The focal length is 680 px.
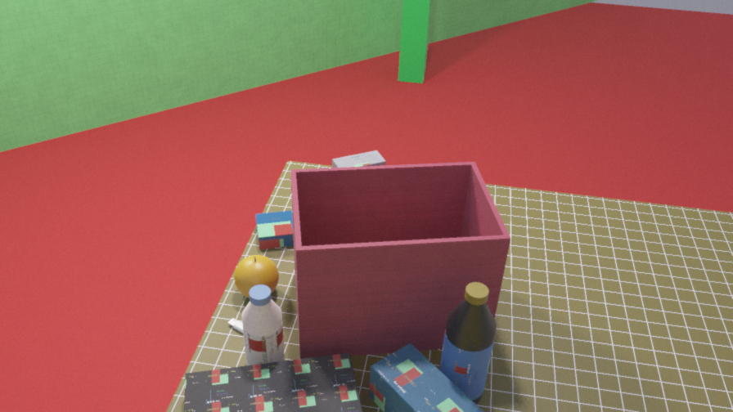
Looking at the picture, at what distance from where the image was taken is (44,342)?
2257 mm

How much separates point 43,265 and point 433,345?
1998 millimetres

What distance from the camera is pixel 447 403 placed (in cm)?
90.8

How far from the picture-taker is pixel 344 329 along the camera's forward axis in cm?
102.0

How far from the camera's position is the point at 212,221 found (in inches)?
110.67

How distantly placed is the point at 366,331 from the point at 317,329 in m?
0.074

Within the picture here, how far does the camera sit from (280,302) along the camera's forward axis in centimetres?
114.8

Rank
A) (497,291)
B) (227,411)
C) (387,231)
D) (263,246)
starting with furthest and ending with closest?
(263,246) → (387,231) → (497,291) → (227,411)

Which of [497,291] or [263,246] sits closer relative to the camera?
[497,291]

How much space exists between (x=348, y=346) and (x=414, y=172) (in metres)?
0.296

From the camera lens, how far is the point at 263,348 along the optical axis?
3.224 feet

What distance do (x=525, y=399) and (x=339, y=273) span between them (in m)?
0.336

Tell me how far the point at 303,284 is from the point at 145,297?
1.659 metres

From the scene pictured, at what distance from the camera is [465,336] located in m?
0.903

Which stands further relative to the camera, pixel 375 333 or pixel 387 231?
pixel 387 231

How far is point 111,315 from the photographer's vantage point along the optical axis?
2.368 m

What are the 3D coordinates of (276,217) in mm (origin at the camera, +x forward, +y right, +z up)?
(1288, -170, -22)

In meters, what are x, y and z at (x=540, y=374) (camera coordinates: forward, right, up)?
(1.039, 0.265, -0.258)

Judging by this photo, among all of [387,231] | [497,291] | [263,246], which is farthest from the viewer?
[263,246]

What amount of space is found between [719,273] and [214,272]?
1798 mm

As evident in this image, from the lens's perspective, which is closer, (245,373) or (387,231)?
(245,373)

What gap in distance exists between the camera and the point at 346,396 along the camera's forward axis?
0.944 m

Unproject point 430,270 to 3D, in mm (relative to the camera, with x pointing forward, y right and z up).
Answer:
(972, 92, -93)
